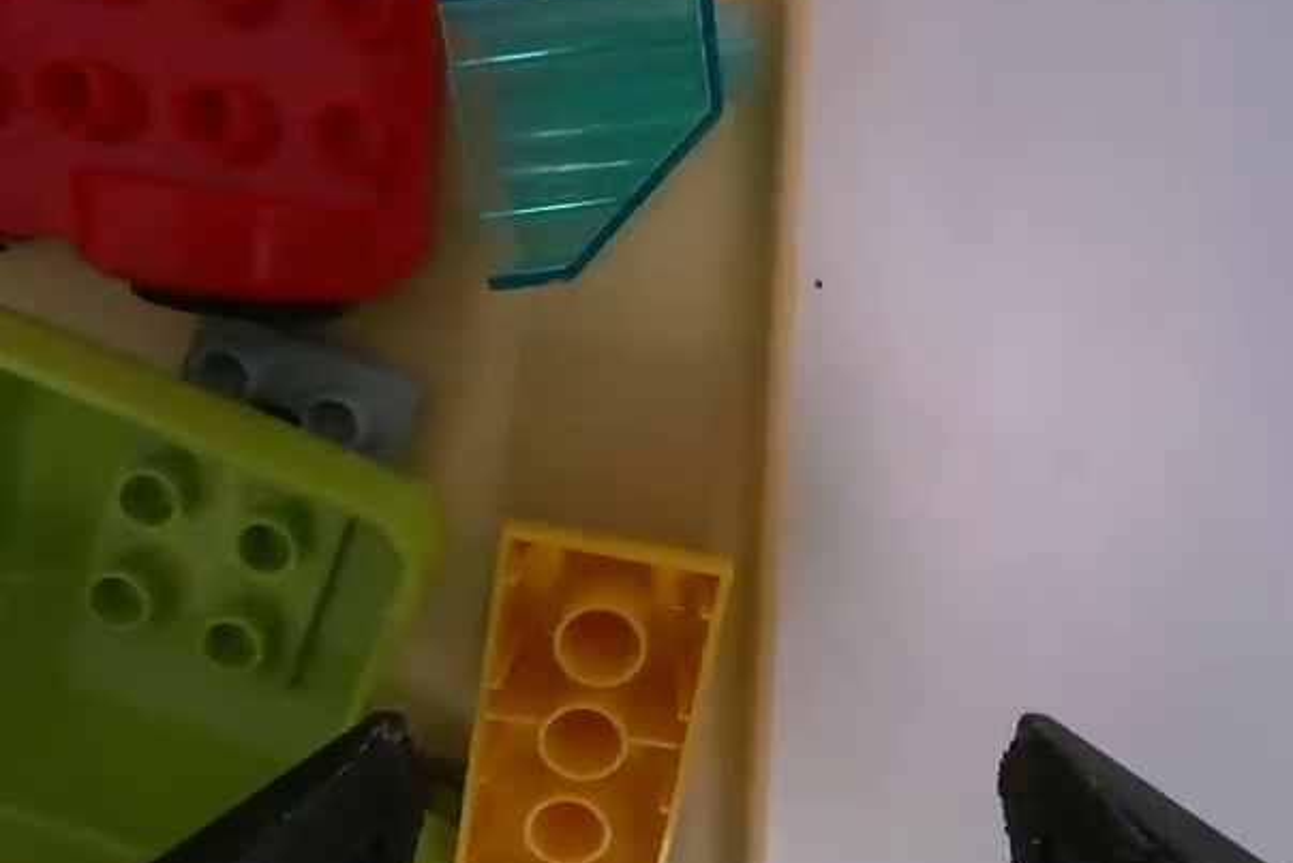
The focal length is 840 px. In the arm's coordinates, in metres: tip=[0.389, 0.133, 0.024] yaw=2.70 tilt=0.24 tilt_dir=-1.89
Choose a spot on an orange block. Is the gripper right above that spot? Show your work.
Orange block: at (583, 731)
Where the gripper would land: (712, 662)
Offset right in the picture ~ -0.020 m
Offset up in the picture ~ -0.013 m
Picture right, in the arm's axes = (cos(yaw), sin(yaw)) = (cos(2.70), sin(2.70)) = (-0.904, 0.427)
Picture up, in the arm's axes = (-sin(yaw), cos(yaw)) = (-0.427, -0.904)
Move = offset right * picture right + offset up * picture up = -0.020 * (-0.904, 0.427) + (-0.013) * (-0.427, -0.904) = (0.024, 0.003) m
Target = tip + move = (0.389, 0.133) + (0.024, 0.003) = (0.413, 0.136) m
Distance to move = sqrt(0.024**2 + 0.003**2) = 0.024 m
Lined up (within 0.02 m)? 0.024 >= 0.02, so no
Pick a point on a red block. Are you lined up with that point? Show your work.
Red block: at (238, 129)
Where the gripper would land: (712, 662)
Offset right in the picture ~ -0.053 m
Offset up in the picture ~ 0.071 m
Picture right, in the arm's axes = (cos(yaw), sin(yaw)) = (cos(2.70), sin(2.70)) = (-0.904, 0.427)
Picture up, in the arm's axes = (-sin(yaw), cos(yaw)) = (-0.427, -0.904)
Move = offset right * picture right + offset up * picture up = -0.053 * (-0.904, 0.427) + 0.071 * (-0.427, -0.904) = (0.018, -0.087) m
Target = tip + move = (0.389, 0.133) + (0.018, -0.087) = (0.407, 0.046) m
Distance to move = sqrt(0.018**2 + (-0.087)**2) = 0.089 m
Lined up (within 0.02 m)? 0.089 >= 0.02, so no
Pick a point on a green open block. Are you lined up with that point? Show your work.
Green open block: at (129, 622)
Where the gripper would land: (712, 662)
Offset right in the picture ~ -0.085 m
Offset up in the picture ~ 0.005 m
Picture right, in the arm's axes = (cos(yaw), sin(yaw)) = (cos(2.70), sin(2.70)) = (-0.904, 0.427)
Picture up, in the arm's axes = (-sin(yaw), cos(yaw)) = (-0.427, -0.904)
Move = offset right * picture right + offset up * picture up = -0.085 * (-0.904, 0.427) + 0.005 * (-0.427, -0.904) = (0.075, -0.041) m
Target = tip + move = (0.389, 0.133) + (0.075, -0.041) = (0.464, 0.092) m
Distance to move = sqrt(0.075**2 + (-0.041)**2) = 0.085 m
Lined up (within 0.02 m)? 0.085 >= 0.02, so no
